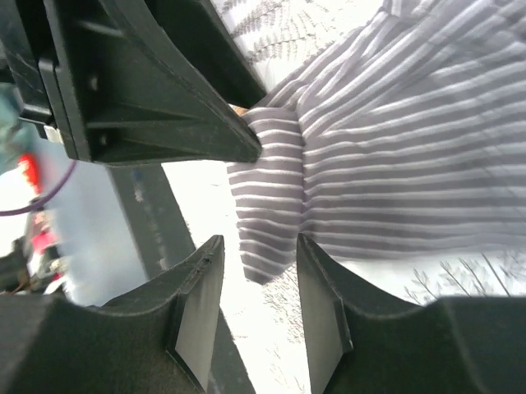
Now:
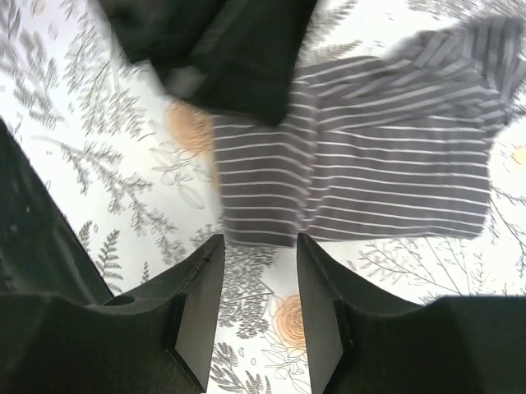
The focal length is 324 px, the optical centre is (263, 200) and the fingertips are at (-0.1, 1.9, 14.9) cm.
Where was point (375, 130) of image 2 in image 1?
[368, 117]
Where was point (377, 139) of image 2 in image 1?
[376, 127]
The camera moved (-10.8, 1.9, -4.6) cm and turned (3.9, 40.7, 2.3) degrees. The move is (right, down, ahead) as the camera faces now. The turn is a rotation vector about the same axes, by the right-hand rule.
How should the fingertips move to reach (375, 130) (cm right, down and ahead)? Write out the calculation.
Match in image 1: (368, 117)
Lens distortion: small
Corrected for the turn = (368, 117) rotated by (-3.9, -40.7, -2.3) degrees = (124, 139)
Disparity in x = 124 − 375 = -251 px
Pixels from centre = 124 − 263 = -139 px
Depth = (focal length × move right − pixels from centre × move ahead) / disparity = (324 × (-10.8) − (-139) × (-4.6)) / (-251) = (-3499.2 − 639.4) / (-251) = -4138.6 / (-251) = 16.5 cm
Right of the camera = (x − centre x) × depth / focal length = (375 − 263) × 16.5 / 324 = 5.7 cm
Down from the camera = (y − centre y) × depth / focal length = (130 − 200) × 16.5 / 324 = -3.6 cm
From the fingertips = (right, down, depth) − fingertips = (5.7, -3.6, 16.5) − (-0.1, 1.9, 14.9) = (5.8, -5.5, 1.6) cm
Would the fingertips close on that exact spot? no
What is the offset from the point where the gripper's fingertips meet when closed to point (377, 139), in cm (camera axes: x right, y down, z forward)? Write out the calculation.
Match in image 1: (376, 127)
Lens distortion: small
Corrected for the turn = (376, 127) rotated by (-3.9, -40.7, -2.3) degrees = (133, 150)
Disparity in x = 133 − 377 = -244 px
Pixels from centre = 133 − 263 = -130 px
Depth = (focal length × move right − pixels from centre × move ahead) / disparity = (324 × (-10.8) − (-130) × (-4.6)) / (-244) = (-3499.2 − 598) / (-244) = -4097.2 / (-244) = 16.8 cm
Right of the camera = (x − centre x) × depth / focal length = (377 − 263) × 16.8 / 324 = 5.9 cm
Down from the camera = (y − centre y) × depth / focal length = (139 − 200) × 16.8 / 324 = -3.2 cm
From the fingertips = (right, down, depth) − fingertips = (5.9, -3.2, 16.8) − (-0.1, 1.9, 14.9) = (6.0, -5.1, 1.9) cm
Would the fingertips close on that exact spot? no
